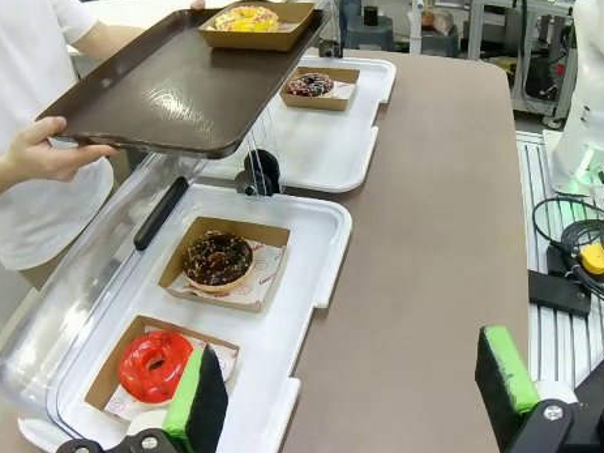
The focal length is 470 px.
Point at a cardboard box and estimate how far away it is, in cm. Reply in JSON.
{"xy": [347, 76], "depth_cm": 101.4}
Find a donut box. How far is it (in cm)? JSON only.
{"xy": [269, 242], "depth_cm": 65.0}
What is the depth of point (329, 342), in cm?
54.6
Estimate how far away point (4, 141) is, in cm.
61.3
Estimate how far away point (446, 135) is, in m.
0.884
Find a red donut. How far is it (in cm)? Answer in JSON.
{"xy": [153, 363], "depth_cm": 49.0}
